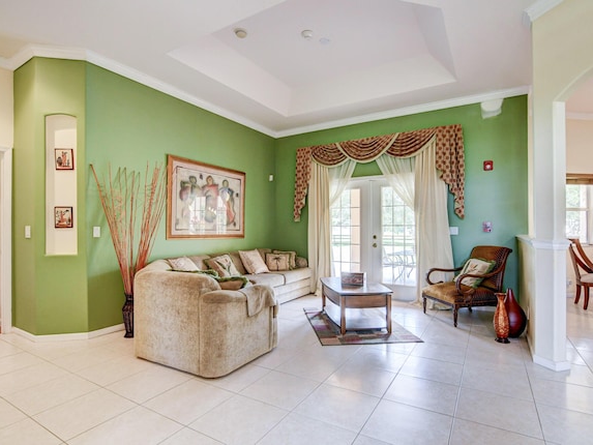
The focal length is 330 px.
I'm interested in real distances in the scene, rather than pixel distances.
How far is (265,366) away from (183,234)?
2478 millimetres

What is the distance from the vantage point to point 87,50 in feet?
11.7

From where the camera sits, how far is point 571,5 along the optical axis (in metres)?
2.64

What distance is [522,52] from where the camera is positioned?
3606mm

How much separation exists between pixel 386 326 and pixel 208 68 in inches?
154

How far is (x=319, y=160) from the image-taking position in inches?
237

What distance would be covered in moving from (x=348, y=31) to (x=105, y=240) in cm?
377

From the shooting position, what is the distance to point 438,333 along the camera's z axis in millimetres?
3813

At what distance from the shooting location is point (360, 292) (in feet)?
12.3

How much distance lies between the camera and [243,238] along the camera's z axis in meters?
5.86

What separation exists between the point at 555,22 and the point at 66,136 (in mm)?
4947

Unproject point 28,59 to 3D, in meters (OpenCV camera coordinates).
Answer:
(-2.99, -1.82, 3.64)

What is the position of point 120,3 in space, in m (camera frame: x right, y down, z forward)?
(-1.55, -1.93, 2.87)

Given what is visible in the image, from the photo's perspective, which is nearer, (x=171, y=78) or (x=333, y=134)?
(x=171, y=78)

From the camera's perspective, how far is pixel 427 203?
5061mm

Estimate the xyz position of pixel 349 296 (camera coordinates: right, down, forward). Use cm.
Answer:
(61, 85, 375)

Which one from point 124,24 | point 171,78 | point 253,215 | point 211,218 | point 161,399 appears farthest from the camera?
point 253,215

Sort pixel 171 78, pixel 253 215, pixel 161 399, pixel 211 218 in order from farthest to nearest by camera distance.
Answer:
1. pixel 253 215
2. pixel 211 218
3. pixel 171 78
4. pixel 161 399

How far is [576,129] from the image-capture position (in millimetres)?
6010

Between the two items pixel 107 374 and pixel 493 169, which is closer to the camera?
pixel 107 374

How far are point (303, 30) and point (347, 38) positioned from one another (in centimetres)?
57

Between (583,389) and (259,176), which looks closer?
(583,389)

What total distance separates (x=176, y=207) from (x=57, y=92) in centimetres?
184
